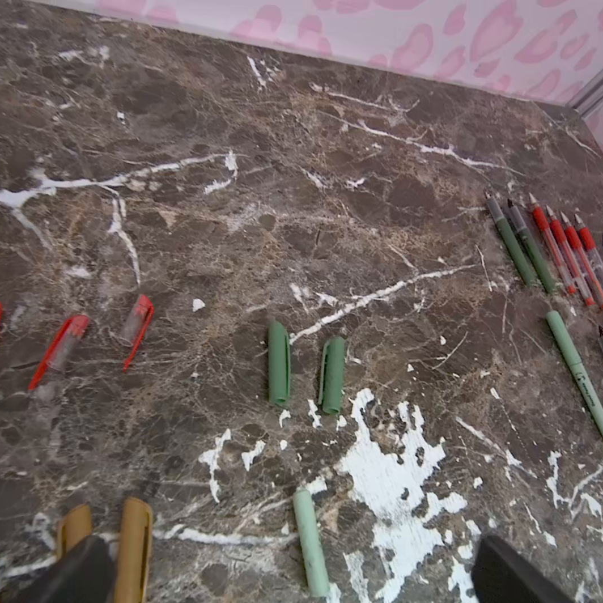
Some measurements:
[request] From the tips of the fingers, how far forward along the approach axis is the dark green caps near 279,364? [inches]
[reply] Still 7.2in.
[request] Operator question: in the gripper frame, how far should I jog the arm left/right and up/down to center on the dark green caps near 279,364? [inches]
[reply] The alignment correction needed for the dark green caps near 279,364 in gripper coordinates is 0.2in to the left and 2.1in down.
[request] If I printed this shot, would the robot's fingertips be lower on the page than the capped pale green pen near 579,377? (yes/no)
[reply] Yes.
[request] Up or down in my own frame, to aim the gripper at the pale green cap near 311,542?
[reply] In gripper coordinates, pointing straight at the pale green cap near 311,542 requires the gripper to move down.
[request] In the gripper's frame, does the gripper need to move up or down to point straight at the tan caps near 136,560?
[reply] In the tool frame, the vertical direction toward the tan caps near 136,560 is down.
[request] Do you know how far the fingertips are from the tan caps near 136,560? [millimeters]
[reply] About 157mm.
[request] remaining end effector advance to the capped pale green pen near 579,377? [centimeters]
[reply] Something like 28.0cm.
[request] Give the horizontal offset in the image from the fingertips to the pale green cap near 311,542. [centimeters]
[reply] Roughly 1.7cm to the right for the pale green cap near 311,542.
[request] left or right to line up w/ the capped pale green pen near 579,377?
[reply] Right, that's it.
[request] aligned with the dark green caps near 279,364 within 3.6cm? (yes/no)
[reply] no
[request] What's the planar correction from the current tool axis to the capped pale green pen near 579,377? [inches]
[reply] To center the capped pale green pen near 579,377 on the tool axis, the gripper moves 12.4in to the right and 5.0in down.
